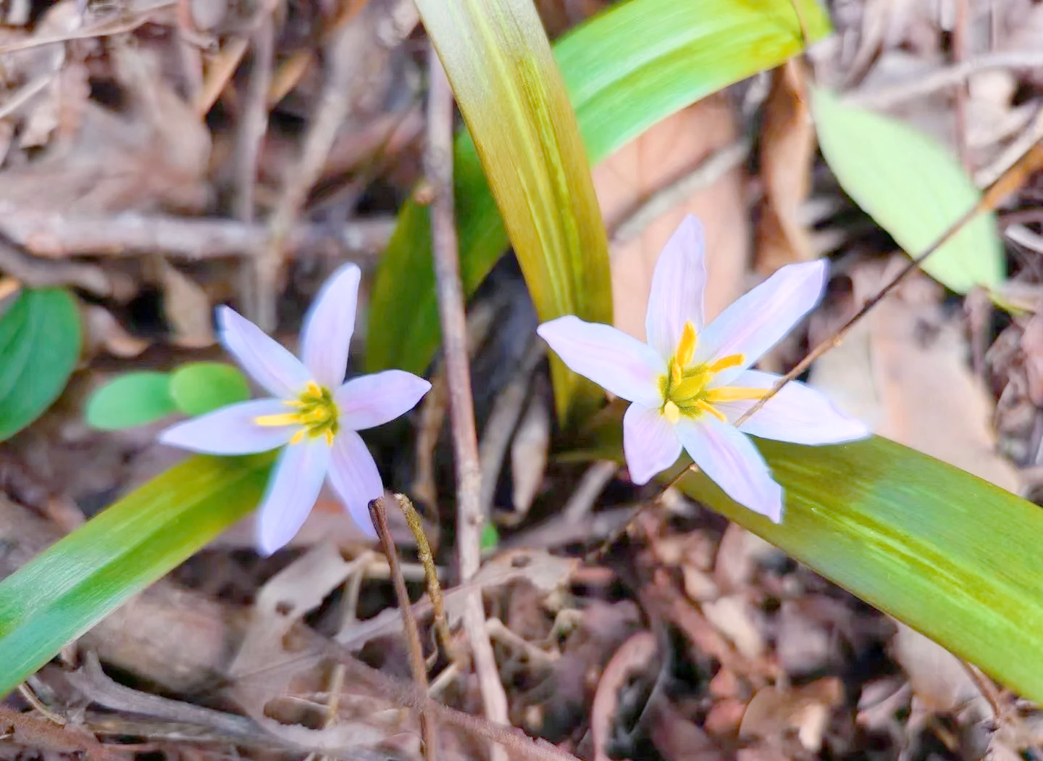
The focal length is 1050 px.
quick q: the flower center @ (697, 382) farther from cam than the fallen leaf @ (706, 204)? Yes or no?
no
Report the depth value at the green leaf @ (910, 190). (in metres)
0.146 metres
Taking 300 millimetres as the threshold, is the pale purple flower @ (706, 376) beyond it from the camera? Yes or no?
no
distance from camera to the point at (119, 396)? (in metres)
0.127 metres
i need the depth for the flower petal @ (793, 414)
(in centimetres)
11.2 centimetres
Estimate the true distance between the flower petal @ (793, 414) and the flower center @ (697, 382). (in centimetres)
1.1 centimetres
